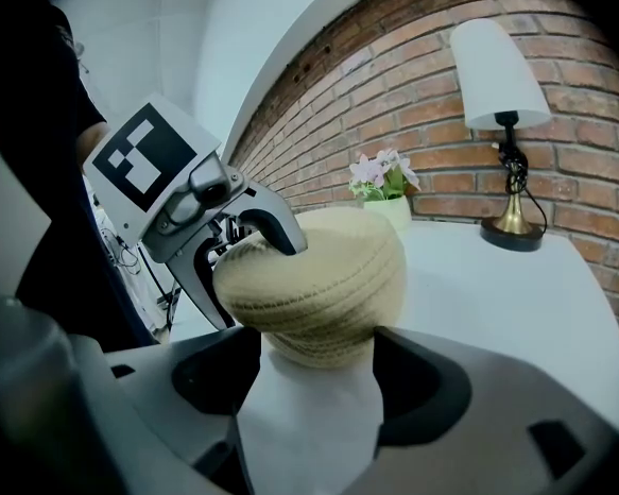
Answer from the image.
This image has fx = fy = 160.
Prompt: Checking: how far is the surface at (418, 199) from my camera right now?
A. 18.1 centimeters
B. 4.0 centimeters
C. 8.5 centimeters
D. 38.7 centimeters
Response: D

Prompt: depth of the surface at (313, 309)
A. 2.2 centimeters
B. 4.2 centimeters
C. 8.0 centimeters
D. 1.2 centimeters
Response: C

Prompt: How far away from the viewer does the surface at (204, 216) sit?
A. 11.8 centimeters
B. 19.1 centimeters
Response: A

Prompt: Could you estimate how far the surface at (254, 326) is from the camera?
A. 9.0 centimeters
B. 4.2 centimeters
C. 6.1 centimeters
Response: A

